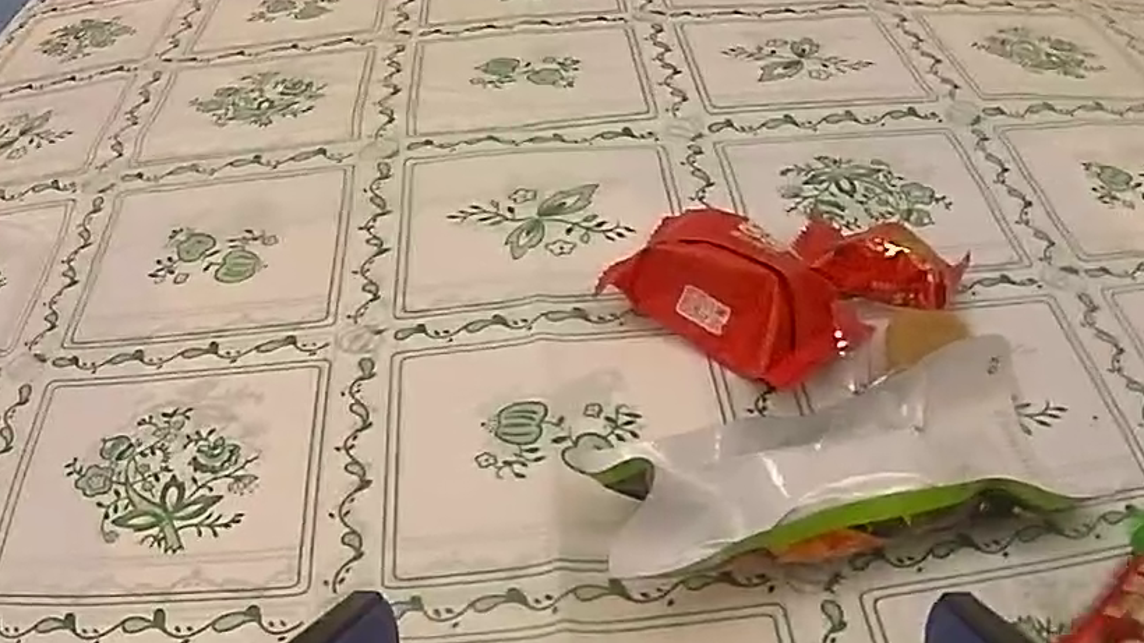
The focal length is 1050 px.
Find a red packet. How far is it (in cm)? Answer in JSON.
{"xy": [709, 276], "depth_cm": 26.0}
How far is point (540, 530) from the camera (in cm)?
22.7
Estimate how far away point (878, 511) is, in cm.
20.7
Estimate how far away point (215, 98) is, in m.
0.36
